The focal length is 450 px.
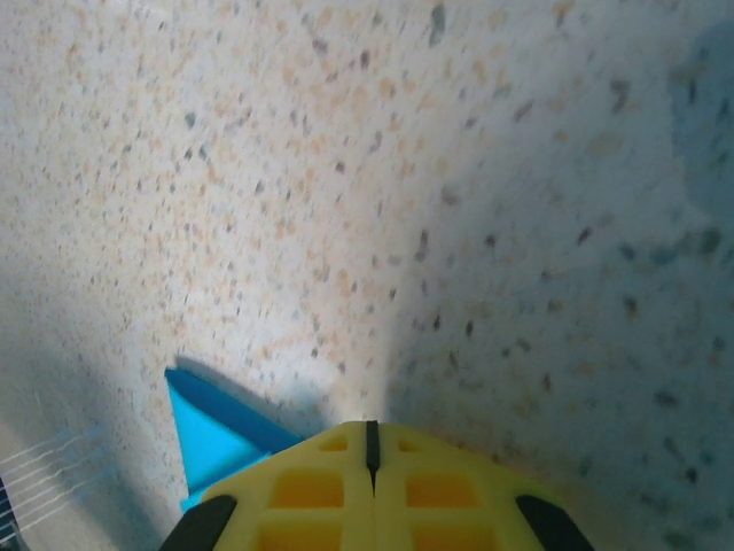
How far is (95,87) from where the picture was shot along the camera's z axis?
0.459 ft

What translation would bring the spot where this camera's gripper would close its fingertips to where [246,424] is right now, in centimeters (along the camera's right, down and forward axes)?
(-3.7, 0.7, 3.6)

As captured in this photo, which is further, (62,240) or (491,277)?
(62,240)

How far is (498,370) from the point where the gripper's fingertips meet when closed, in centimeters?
3.3

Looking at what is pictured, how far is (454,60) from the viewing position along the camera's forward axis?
0.067 meters

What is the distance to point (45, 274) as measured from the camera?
0.744ft

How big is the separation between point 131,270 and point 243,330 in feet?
0.211

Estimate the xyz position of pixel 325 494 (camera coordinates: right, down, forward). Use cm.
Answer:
(-0.7, 3.4, 7.0)

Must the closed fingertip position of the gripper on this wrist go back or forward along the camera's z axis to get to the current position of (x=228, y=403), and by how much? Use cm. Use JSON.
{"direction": "forward", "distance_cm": 4.4}

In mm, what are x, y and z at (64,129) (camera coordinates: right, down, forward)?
(-112, -56, 164)

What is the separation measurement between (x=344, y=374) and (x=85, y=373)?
0.191m

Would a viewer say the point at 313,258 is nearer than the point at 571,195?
No

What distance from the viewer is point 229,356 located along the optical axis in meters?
0.132

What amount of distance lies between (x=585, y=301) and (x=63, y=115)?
0.596 ft

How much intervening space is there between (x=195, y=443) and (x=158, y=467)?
0.067 metres

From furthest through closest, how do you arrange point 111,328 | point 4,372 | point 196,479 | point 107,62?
point 4,372
point 111,328
point 196,479
point 107,62

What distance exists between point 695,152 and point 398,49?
0.045 meters

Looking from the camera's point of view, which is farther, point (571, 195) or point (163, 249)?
point (163, 249)

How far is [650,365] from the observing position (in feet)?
0.202

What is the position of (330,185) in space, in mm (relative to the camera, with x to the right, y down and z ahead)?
(-8, -19, 89)

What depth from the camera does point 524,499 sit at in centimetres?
6.1

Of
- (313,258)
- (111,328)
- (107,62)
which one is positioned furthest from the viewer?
(111,328)

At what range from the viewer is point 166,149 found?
12.3 cm

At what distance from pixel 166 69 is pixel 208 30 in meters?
0.021

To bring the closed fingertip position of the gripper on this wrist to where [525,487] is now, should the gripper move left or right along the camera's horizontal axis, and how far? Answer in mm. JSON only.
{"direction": "right", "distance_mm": 21}

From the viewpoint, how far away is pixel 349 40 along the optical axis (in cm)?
7.8

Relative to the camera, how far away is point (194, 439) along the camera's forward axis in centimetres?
14.7
